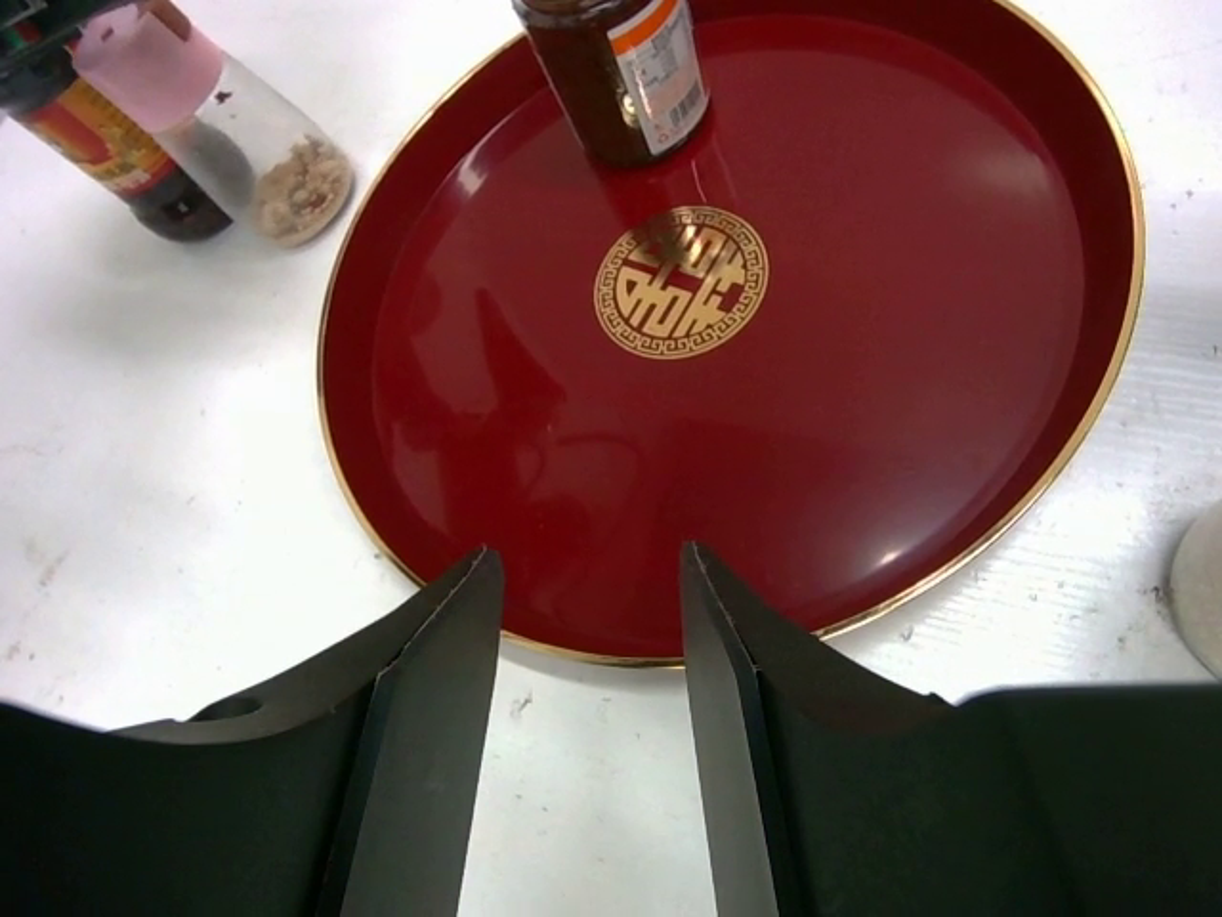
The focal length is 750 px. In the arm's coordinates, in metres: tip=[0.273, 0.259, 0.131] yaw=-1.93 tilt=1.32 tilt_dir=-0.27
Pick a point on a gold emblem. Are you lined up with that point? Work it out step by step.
Gold emblem: pixel (680, 285)
Where the gripper would land, going straight down: (709, 657)
Error right in the image ≈ -0.001 m
Error up in the image ≈ 0.143 m
Image right, in the arm's axes = (cos(yaw), sin(yaw)) = (cos(-1.93), sin(-1.93)) = (-0.352, -0.936)
Image up, in the arm's axes = (-sin(yaw), cos(yaw)) = (0.936, -0.352)
Move = error right × image right + error up × image up = -0.001 × (-0.352, -0.936) + 0.143 × (0.936, -0.352) = (0.134, -0.049) m
Goal = tip + move = (0.273, 0.259) + (0.134, -0.049) = (0.407, 0.210) m
Length of the move = √(0.134² + (-0.049)²) = 0.143 m
Lined up (within 0.02 m)? 0.143 ≥ 0.02, so no
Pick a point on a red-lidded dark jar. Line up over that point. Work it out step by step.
Red-lidded dark jar: pixel (621, 65)
Where the gripper would land, going straight down: (709, 657)
Error right in the image ≈ -0.006 m
Error up in the image ≈ 0.203 m
Image right, in the arm's axes = (cos(yaw), sin(yaw)) = (cos(-1.93), sin(-1.93)) = (-0.352, -0.936)
Image up, in the arm's axes = (-sin(yaw), cos(yaw)) = (0.936, -0.352)
Move = error right × image right + error up × image up = -0.006 × (-0.352, -0.936) + 0.203 × (0.936, -0.352) = (0.192, -0.066) m
Goal = tip + move = (0.273, 0.259) + (0.192, -0.066) = (0.465, 0.193) m
Length of the move = √(0.192² + (-0.066)²) = 0.203 m
Lined up before moving (within 0.02 m)? 0.203 ≥ 0.02, so no
